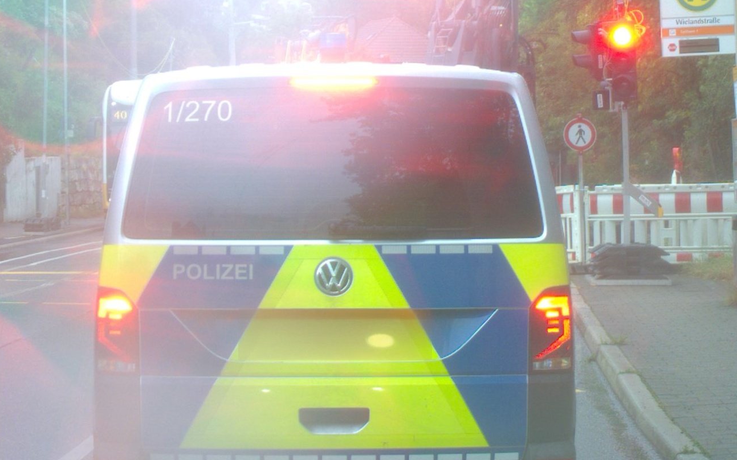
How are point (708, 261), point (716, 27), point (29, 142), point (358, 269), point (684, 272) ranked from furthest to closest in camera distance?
point (29, 142) → point (708, 261) → point (684, 272) → point (716, 27) → point (358, 269)

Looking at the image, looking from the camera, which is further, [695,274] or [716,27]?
[695,274]

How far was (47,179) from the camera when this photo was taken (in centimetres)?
4877

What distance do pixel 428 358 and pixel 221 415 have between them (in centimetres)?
77

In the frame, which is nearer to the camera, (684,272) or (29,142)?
(684,272)

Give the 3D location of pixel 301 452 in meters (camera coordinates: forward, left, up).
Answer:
(6.99, 0.24, -0.79)

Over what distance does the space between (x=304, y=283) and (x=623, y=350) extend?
338 inches

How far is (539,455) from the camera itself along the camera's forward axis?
277 inches

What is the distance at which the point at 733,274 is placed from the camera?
22849mm

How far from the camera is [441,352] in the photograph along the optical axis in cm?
704

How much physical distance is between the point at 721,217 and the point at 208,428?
1764cm

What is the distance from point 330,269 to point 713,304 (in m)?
13.2

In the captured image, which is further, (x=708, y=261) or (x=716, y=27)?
(x=708, y=261)

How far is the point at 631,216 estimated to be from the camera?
2412 cm

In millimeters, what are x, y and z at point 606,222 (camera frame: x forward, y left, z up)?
(24191, -2942, 97)

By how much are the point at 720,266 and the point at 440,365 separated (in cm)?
1678

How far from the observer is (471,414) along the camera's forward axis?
23.0 feet

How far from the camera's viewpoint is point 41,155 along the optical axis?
158ft

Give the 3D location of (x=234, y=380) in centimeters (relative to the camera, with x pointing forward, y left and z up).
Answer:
(704, 48, -54)

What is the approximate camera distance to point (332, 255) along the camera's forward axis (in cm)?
698

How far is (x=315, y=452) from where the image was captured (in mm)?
6991

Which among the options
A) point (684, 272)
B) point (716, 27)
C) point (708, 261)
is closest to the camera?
point (716, 27)

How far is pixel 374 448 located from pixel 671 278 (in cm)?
1556
